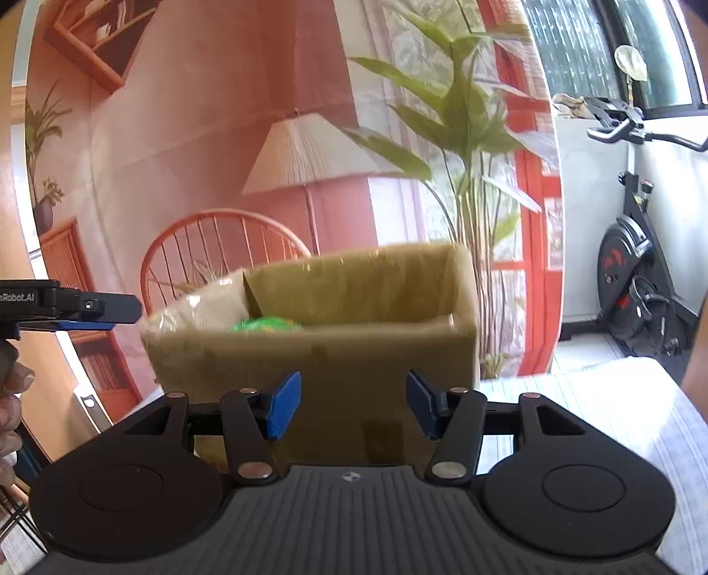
Compute the depth of point x=358, y=254 in camera coordinates. Answer in a sentence.
The camera is 38.8 cm from point x=358, y=254.
Compute the depth of point x=328, y=439 in camera coordinates. Answer in a sentence.
That's 22.9 cm.
Compute the norm of the vector from point x=186, y=277 to point x=289, y=157. Tell me briefly.
Somewhere around 31.0 cm.
In this picture, how far from the camera is point x=289, y=157? Tell me briefly.
Maybe 52.5 cm.
